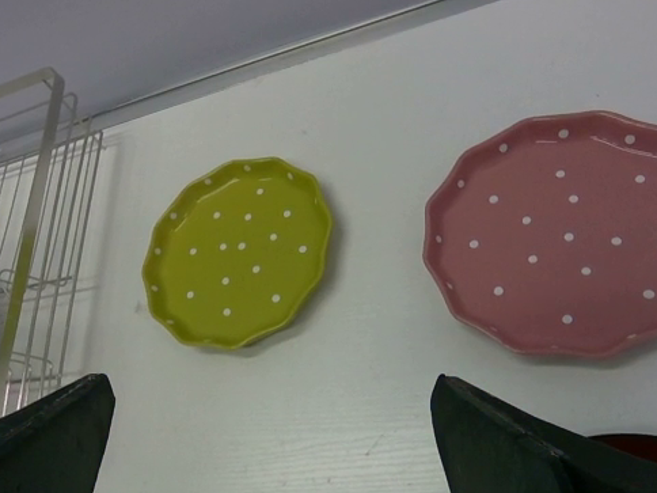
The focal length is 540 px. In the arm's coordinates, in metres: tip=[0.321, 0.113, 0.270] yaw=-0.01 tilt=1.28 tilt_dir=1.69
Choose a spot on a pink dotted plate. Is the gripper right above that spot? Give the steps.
Pink dotted plate: at (566, 239)
Going straight down, the gripper lands at: (429, 476)
Offset right in the picture ≈ 0.117 m
Offset up in the picture ≈ 0.159 m
Picture right, in the arm's axes = (cos(yaw), sin(yaw)) = (cos(-0.01), sin(-0.01)) = (1.000, -0.010)
Picture up, in the arm's axes = (-sin(yaw), cos(yaw)) = (0.010, 1.000)
Move = offset right × picture right + offset up × picture up = 0.117 × (1.000, -0.010) + 0.159 × (0.010, 1.000) = (0.119, 0.158) m
New position = tip + move = (0.321, 0.113) + (0.119, 0.158) = (0.440, 0.271) m
Length of the move = √(0.119² + 0.158²) = 0.198 m
Lined up (within 0.02 m)? 0.198 ≥ 0.02, so no
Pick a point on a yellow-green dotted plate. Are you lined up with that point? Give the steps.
Yellow-green dotted plate: at (238, 249)
Going straight down, the gripper lands at: (429, 476)
Offset right in the picture ≈ -0.151 m
Offset up in the picture ≈ 0.211 m
Picture right, in the arm's axes = (cos(yaw), sin(yaw)) = (cos(-0.01), sin(-0.01)) = (1.000, -0.010)
Picture up, in the arm's axes = (-sin(yaw), cos(yaw)) = (0.010, 1.000)
Move = offset right × picture right + offset up × picture up = -0.151 × (1.000, -0.010) + 0.211 × (0.010, 1.000) = (-0.149, 0.213) m
New position = tip + move = (0.321, 0.113) + (-0.149, 0.213) = (0.172, 0.326) m
Length of the move = √((-0.149)² + 0.213²) = 0.260 m
Lined up (within 0.02 m)? 0.260 ≥ 0.02, so no
